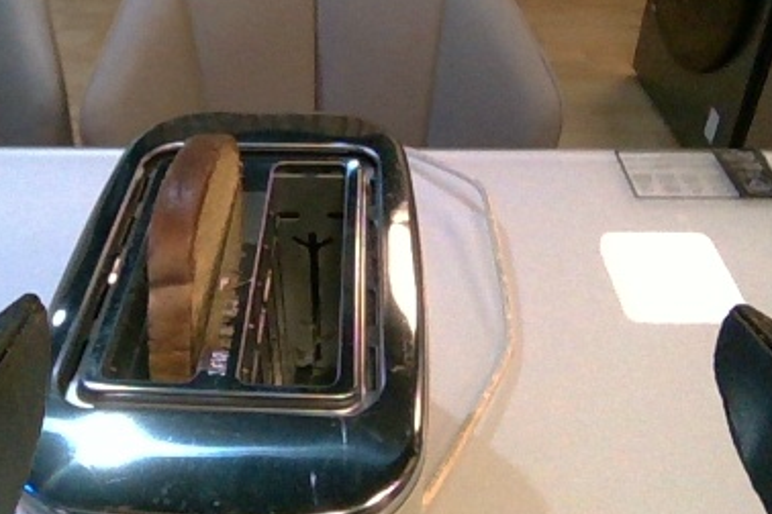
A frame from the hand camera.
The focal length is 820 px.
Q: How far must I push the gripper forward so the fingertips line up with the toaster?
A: 101 mm.
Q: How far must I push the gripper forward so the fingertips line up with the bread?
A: 175 mm.
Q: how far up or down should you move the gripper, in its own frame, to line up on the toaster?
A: 154 mm down.
